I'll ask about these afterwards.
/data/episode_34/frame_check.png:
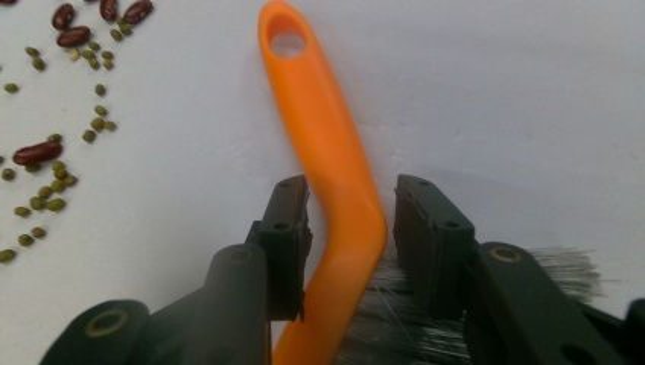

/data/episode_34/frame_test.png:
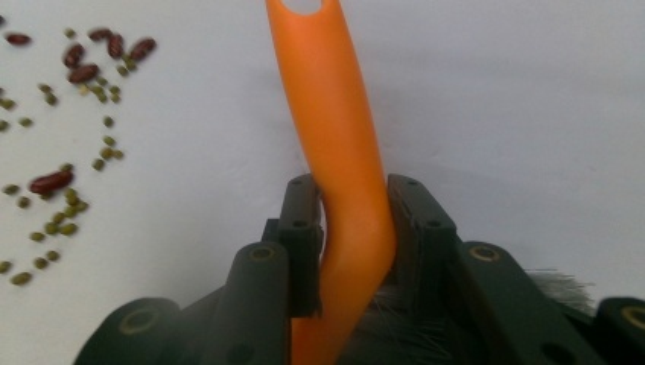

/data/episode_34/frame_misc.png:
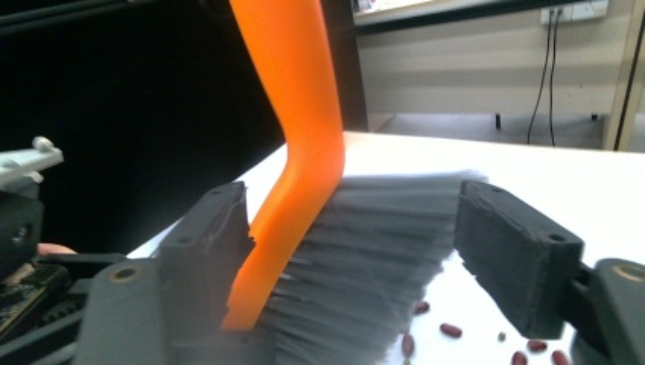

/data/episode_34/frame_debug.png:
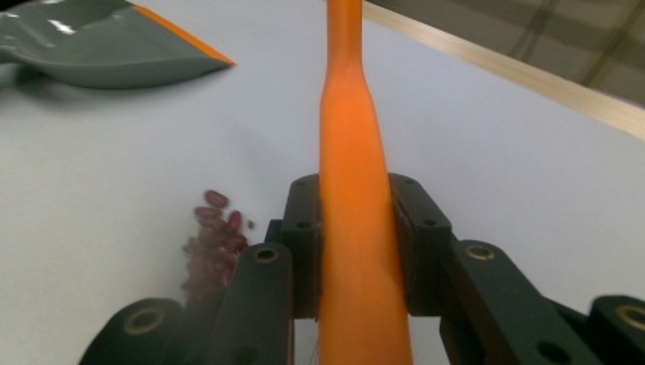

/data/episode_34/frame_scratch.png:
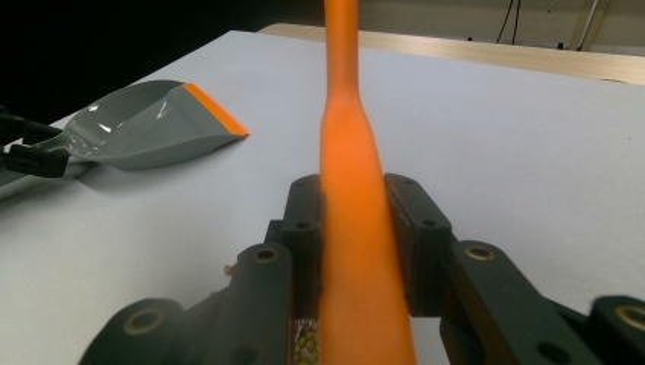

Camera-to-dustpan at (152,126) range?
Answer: 37.3 centimetres.
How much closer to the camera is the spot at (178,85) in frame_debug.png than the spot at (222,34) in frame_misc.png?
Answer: 101.5 centimetres.
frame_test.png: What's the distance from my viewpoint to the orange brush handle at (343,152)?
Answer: 8.9 centimetres.
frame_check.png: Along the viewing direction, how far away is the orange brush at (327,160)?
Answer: 9.7 centimetres.
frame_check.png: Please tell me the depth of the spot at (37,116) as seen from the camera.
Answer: 14.8 centimetres.
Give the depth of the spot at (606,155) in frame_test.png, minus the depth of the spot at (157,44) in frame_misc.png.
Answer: -98.9 centimetres.
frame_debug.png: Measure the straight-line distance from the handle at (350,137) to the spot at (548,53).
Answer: 142.8 centimetres.
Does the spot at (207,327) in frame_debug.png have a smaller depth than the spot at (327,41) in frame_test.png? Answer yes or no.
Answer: Yes.
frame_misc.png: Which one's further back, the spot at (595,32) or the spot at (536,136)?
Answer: The spot at (536,136).
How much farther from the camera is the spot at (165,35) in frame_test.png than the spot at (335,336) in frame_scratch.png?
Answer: 11.2 centimetres.
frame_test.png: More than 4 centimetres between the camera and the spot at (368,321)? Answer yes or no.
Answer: Yes.
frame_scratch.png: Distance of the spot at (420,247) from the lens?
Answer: 7.5 centimetres.
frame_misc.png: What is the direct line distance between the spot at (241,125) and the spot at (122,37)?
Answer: 51.7 centimetres.
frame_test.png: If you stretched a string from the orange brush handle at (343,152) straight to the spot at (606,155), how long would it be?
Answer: 11.7 centimetres.
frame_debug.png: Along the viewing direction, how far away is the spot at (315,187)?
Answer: 10.1 centimetres.
